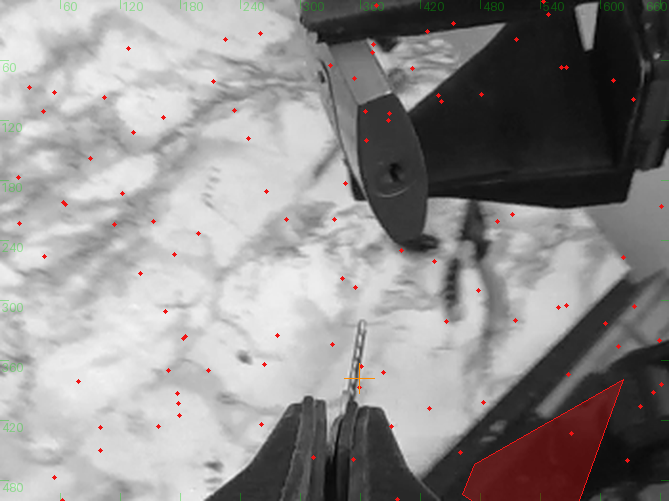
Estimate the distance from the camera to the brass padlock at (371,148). 17.7 cm.
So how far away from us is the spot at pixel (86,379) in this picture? 44.2 cm.
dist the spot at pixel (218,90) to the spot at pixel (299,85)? 8.3 cm.
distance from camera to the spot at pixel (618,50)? 20.8 cm.
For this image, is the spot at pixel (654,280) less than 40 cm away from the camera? No.
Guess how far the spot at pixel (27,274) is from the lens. 45.9 cm.
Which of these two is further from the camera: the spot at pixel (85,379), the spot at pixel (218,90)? The spot at pixel (218,90).
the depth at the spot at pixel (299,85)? 67.2 cm.
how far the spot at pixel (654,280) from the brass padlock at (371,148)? 70.1 cm.
